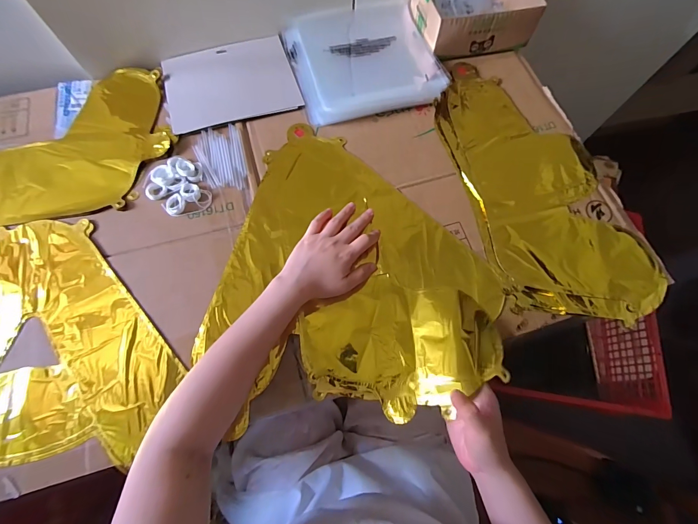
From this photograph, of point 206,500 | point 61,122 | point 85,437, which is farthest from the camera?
point 61,122

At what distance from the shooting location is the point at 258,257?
17.90 inches

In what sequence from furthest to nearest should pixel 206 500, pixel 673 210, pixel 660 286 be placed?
pixel 673 210
pixel 660 286
pixel 206 500

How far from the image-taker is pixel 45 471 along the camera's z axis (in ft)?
1.20

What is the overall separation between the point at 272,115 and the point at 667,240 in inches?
76.56

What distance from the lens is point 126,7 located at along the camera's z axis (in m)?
0.52

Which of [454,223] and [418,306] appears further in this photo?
[454,223]

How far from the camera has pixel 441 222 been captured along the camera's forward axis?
0.48 meters

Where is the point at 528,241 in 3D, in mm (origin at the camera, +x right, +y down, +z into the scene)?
(254, -30, 475)

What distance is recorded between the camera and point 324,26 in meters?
0.59

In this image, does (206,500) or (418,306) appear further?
(418,306)

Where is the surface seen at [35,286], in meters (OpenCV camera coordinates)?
(-0.402, 0.031, 0.430)

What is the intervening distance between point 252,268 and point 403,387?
247 millimetres

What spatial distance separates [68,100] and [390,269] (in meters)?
0.59

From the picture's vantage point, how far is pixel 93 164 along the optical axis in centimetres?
49.2

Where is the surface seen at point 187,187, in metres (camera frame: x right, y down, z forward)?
(-0.232, -0.106, 0.480)

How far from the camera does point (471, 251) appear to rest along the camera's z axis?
46.9 cm

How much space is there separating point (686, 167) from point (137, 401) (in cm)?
212.3

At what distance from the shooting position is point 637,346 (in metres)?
0.76

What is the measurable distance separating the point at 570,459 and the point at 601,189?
623 millimetres

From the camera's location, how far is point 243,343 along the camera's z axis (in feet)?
1.18

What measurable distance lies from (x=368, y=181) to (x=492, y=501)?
0.42 meters

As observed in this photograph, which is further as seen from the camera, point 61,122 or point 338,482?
point 61,122
